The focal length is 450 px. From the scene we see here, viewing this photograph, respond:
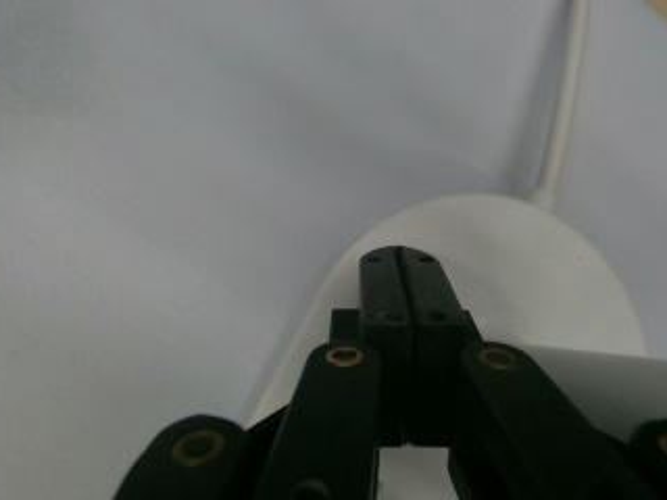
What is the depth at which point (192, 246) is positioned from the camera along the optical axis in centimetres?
13.8

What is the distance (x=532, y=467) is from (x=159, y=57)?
0.148 metres

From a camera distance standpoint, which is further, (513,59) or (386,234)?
(513,59)

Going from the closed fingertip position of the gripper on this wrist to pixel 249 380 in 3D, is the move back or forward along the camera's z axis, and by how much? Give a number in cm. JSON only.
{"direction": "forward", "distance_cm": 2.4}

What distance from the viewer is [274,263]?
0.141m

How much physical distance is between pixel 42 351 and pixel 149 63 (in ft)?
0.299

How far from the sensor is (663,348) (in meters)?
0.161

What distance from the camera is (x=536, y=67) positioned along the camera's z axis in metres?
0.167

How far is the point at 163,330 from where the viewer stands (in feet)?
0.439

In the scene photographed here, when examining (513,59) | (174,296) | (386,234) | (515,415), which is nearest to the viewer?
(515,415)

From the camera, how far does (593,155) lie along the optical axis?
0.166m

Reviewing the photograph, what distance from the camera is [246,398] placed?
0.133m

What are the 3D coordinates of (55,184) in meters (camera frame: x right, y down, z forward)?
(-0.081, -0.019, 0.134)

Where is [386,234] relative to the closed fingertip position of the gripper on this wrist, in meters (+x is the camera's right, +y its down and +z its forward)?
(0.001, -0.010, -0.003)

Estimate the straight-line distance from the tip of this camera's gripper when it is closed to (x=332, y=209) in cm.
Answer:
4.1

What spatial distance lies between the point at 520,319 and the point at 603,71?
112 mm

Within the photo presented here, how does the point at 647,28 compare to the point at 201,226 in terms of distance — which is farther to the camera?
the point at 647,28

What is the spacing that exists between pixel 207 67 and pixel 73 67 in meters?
0.039

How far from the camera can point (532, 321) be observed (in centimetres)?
12.8

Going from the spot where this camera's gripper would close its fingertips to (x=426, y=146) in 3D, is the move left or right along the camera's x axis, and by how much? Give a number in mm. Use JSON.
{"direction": "right", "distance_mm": 19}

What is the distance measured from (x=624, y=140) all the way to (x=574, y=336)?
0.088 meters

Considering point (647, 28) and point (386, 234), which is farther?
point (647, 28)

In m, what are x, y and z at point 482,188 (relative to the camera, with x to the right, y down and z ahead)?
(0.052, -0.021, 0.155)

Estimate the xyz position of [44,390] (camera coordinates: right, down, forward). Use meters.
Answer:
(-0.080, 0.039, 0.127)

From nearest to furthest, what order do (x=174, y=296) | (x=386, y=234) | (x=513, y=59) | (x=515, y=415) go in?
1. (x=515, y=415)
2. (x=386, y=234)
3. (x=174, y=296)
4. (x=513, y=59)

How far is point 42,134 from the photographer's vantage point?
13.6 centimetres

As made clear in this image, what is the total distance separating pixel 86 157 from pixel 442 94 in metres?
0.117
